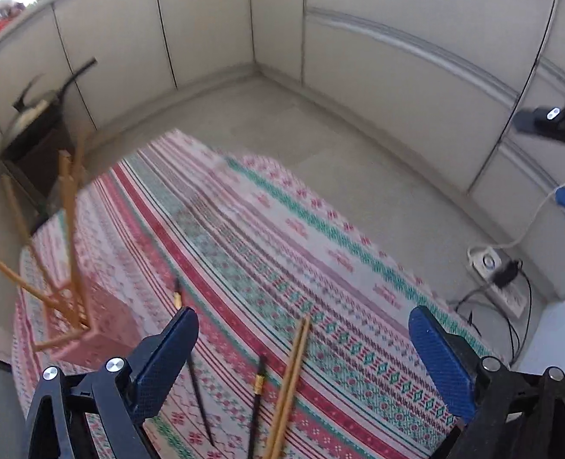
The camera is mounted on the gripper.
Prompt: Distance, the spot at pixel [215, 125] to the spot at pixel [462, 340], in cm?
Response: 104.2 cm

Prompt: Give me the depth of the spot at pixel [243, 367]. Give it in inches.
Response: 9.9 in

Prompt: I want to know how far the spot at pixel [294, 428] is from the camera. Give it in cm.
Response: 21.3 cm

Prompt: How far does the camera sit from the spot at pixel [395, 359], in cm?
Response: 24.3 cm

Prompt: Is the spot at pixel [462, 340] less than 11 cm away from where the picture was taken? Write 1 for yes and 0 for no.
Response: 1

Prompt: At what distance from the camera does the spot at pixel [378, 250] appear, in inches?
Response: 12.7 in

